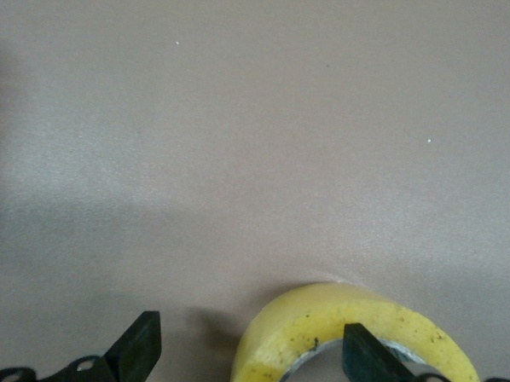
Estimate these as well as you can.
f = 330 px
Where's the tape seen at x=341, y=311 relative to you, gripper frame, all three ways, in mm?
right 37 / up 23 / back 29
